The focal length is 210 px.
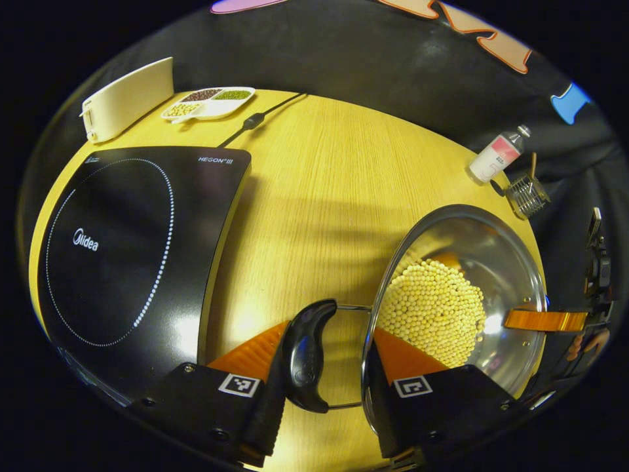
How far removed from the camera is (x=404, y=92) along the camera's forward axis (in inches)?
12.26

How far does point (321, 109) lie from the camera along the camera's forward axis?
1.085 ft

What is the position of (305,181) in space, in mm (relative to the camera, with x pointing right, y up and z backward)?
(-11, 72, -236)

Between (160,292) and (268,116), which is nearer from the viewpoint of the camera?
(160,292)

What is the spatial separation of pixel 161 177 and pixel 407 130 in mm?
443

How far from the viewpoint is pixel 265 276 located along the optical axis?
0.584 feet

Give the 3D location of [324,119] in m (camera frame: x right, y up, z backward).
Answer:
(0.014, 0.230, -0.313)

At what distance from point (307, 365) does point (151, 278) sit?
0.393 ft

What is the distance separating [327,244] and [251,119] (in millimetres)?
216

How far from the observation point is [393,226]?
0.231 metres

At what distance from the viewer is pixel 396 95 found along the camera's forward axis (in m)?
0.326

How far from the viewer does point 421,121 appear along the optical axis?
37.9 centimetres

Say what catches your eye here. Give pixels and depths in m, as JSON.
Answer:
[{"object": "pot", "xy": [499, 262], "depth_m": 0.179}]

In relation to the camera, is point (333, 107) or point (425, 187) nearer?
point (425, 187)

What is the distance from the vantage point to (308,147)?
0.267 meters

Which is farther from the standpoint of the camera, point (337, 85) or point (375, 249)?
point (337, 85)

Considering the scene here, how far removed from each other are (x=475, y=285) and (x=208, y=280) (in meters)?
0.282

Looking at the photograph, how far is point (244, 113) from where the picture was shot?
28.4cm
